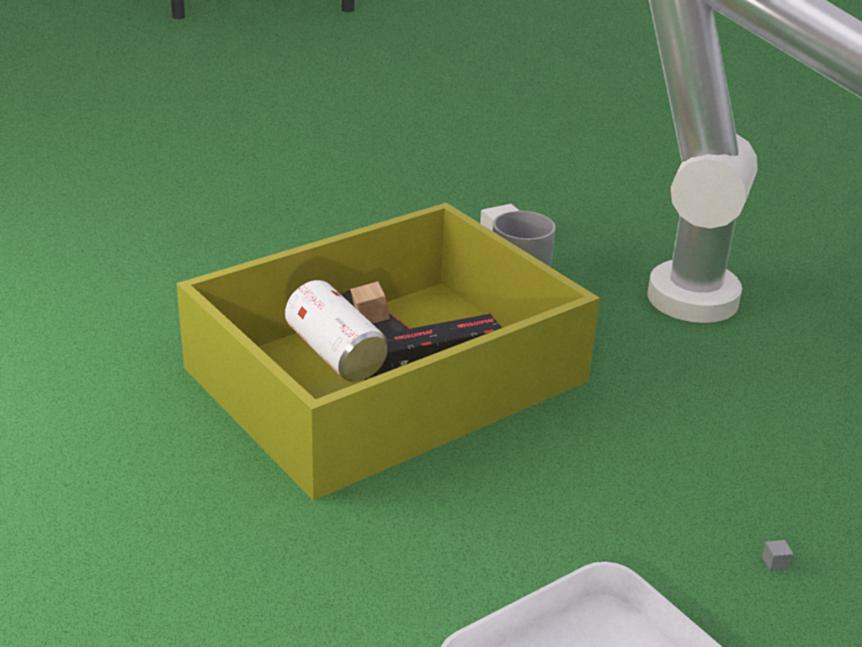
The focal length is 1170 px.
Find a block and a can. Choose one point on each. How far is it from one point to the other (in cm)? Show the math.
Block: pixel (777, 555), depth ≈ 117.3 cm
Can: pixel (337, 330), depth ≈ 129.1 cm
Offset in the image plane ≈ 50.2 cm
Depth offset = 129.1 - 117.3 = 11.8 cm
Straight-line distance = √(offset in the image plane² + depth offset²) = √(50.2² + 11.8²) = 51.6 cm
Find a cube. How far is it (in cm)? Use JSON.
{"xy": [370, 302], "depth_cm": 143.5}
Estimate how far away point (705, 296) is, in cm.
157.6
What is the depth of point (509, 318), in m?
1.532
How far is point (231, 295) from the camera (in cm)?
142.5
